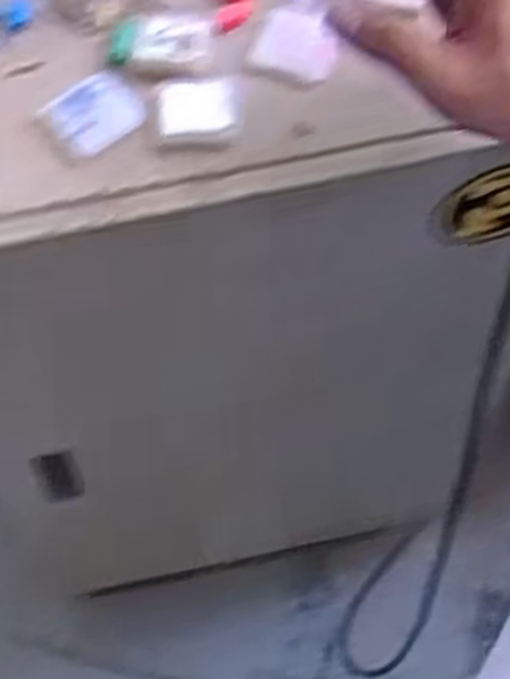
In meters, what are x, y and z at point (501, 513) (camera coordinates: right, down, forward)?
(0.343, 0.245, 1.541)

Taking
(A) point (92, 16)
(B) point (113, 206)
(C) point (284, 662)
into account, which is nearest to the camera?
(B) point (113, 206)

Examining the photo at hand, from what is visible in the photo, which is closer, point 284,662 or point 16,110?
point 16,110

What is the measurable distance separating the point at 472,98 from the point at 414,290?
42.8 centimetres

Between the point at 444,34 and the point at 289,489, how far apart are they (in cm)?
85.8

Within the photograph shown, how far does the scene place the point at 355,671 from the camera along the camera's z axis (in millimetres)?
1439

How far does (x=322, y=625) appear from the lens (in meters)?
1.523

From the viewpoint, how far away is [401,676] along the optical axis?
58.65 inches

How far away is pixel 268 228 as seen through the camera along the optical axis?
2.619 feet

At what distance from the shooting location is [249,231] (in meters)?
0.797

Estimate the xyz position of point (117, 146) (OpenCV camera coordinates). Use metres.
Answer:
(-0.096, -0.135, 0.759)

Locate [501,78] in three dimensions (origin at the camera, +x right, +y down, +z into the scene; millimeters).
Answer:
(105, -112, 483)

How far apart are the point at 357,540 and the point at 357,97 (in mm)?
883

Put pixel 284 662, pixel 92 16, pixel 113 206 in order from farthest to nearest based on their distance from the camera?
pixel 284 662 → pixel 92 16 → pixel 113 206

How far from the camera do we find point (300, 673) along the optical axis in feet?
4.931

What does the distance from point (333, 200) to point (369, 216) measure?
39mm

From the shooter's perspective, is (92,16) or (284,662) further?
(284,662)

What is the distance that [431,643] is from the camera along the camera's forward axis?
1500mm

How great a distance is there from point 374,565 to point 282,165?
0.903 meters

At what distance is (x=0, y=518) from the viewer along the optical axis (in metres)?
1.204

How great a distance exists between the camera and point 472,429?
112.8 centimetres

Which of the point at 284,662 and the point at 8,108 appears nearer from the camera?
the point at 8,108

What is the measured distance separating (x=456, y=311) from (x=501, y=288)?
0.043m
